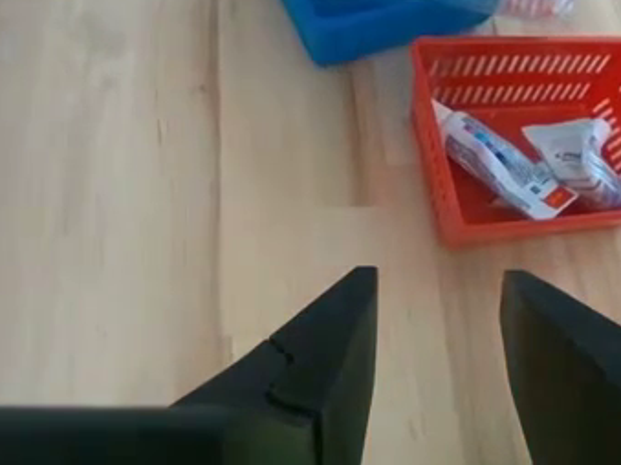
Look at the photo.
If a marble started at the white toothpaste tube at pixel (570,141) and rolled straight toward the left edge of the photo, would it cross the photo's centre line?
Answer:
yes
In the camera's view, shifting the gripper which way, left or right, would narrow the sideways gap to the white toothpaste tube?
Answer:
right
